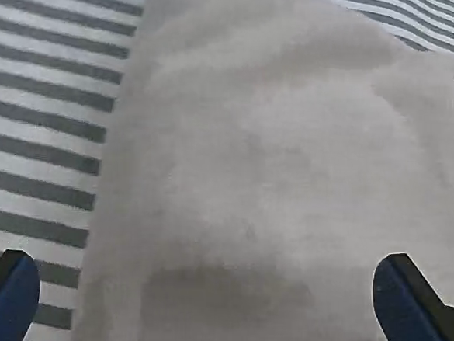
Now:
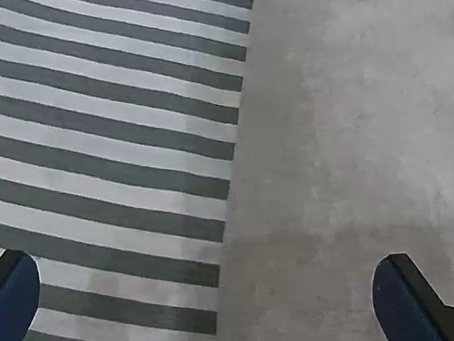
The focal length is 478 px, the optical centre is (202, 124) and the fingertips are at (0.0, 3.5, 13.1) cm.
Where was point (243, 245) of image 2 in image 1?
[96, 288]
